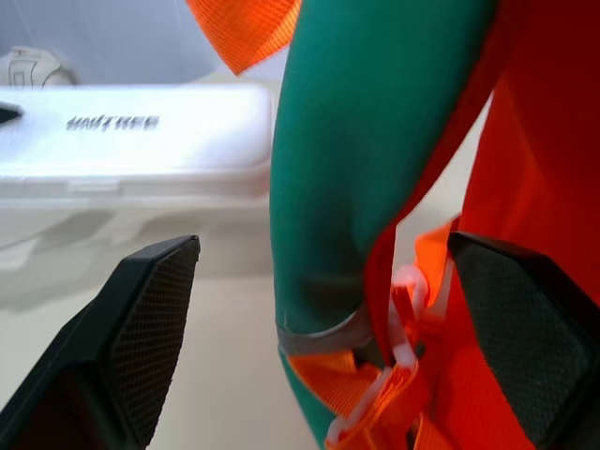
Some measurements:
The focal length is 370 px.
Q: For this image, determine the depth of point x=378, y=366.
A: 115 mm
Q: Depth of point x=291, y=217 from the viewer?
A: 84 mm
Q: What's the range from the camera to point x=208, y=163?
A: 191 mm
